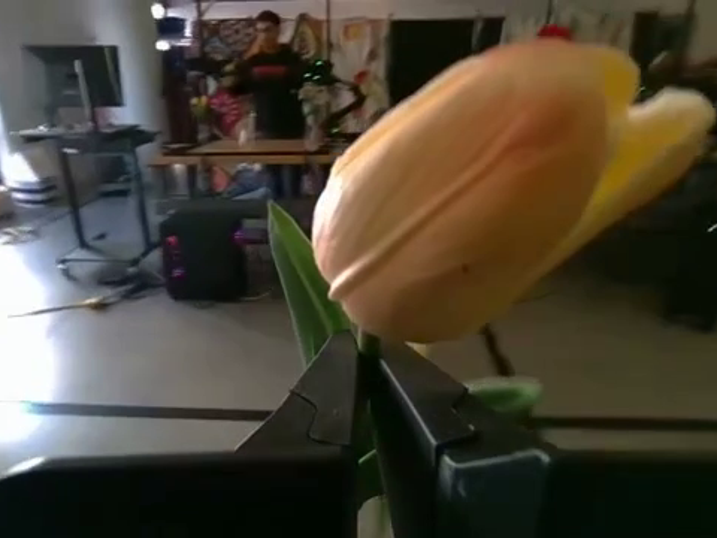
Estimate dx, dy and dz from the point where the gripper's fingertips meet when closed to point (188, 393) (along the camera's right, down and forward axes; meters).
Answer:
(-0.770, 0.543, 2.026)

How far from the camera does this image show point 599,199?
7.7 cm

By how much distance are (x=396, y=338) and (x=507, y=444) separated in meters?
0.029

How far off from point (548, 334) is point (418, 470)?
2.841 meters

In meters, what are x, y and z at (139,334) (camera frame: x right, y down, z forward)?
(-1.221, 0.362, 2.620)

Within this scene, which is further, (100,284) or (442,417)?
(100,284)

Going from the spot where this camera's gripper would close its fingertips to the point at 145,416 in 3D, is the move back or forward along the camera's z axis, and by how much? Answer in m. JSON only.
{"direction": "forward", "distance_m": 1.877}

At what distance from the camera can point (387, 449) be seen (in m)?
0.086

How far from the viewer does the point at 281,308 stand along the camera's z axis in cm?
294.0

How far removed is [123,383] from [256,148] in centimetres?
156.8

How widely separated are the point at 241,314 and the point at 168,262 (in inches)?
23.43

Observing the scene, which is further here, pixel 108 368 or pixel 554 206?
pixel 108 368

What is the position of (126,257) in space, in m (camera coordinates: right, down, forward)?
(-1.690, -0.082, 3.411)

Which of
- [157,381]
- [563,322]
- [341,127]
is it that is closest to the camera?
[157,381]

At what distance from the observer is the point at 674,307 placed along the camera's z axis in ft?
9.446

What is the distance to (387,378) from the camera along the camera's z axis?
84mm

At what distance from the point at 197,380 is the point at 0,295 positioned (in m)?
1.776

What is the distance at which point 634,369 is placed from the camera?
2.393m

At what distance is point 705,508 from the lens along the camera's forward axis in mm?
38

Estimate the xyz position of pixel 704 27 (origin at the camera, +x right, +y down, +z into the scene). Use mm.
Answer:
(2307, -1617, 3376)

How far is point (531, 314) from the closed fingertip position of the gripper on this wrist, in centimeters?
297.6

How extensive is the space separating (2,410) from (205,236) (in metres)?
1.364

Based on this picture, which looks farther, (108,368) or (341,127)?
(341,127)

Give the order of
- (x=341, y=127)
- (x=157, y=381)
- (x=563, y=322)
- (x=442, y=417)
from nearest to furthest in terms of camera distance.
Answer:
(x=442, y=417) → (x=157, y=381) → (x=563, y=322) → (x=341, y=127)

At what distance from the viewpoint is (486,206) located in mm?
74

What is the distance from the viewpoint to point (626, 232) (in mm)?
3818

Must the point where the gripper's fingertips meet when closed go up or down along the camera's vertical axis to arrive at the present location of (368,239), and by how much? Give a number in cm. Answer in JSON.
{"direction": "up", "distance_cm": 2.4}
